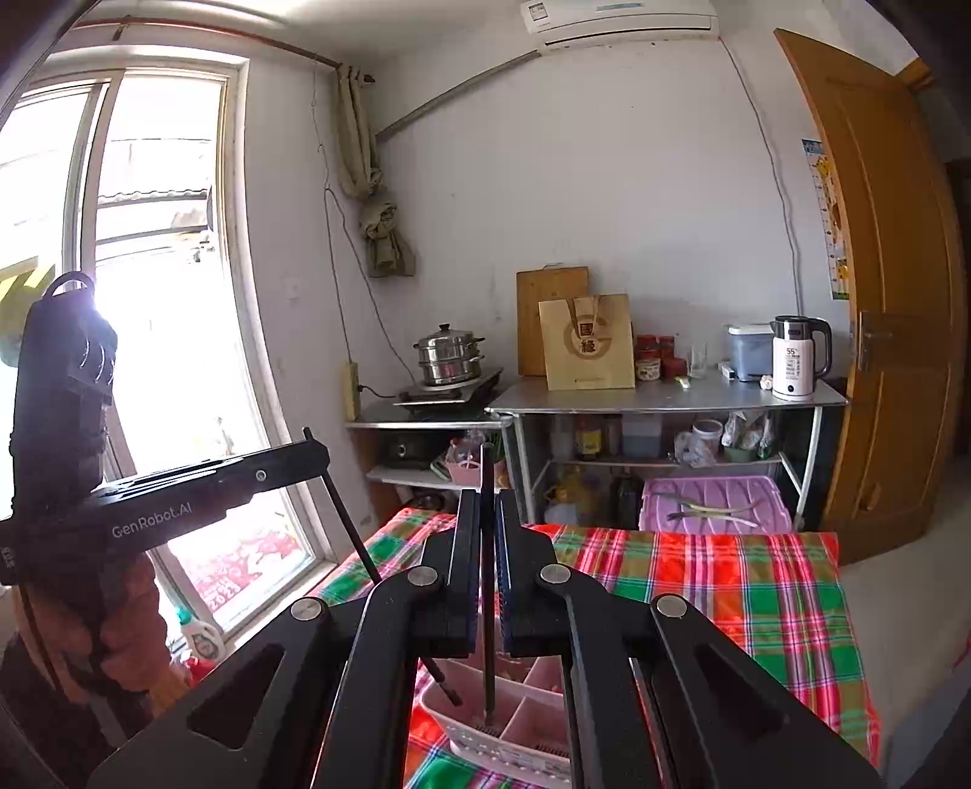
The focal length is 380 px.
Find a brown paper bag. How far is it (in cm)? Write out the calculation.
Location: (588, 338)
Edges: (543, 346), (632, 340)
Size in pixels = √((632 − 543)² + (346 − 340)²) = 89 px
Real size ≈ 30.7 cm
Depth = focal length × real size ÷ size in pixels = 380 × 30.7 ÷ 89 = 131.1 cm
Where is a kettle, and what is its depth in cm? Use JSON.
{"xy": [794, 346], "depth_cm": 77.3}
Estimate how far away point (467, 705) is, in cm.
25.1
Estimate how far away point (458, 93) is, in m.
1.302
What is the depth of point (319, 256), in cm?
133.2
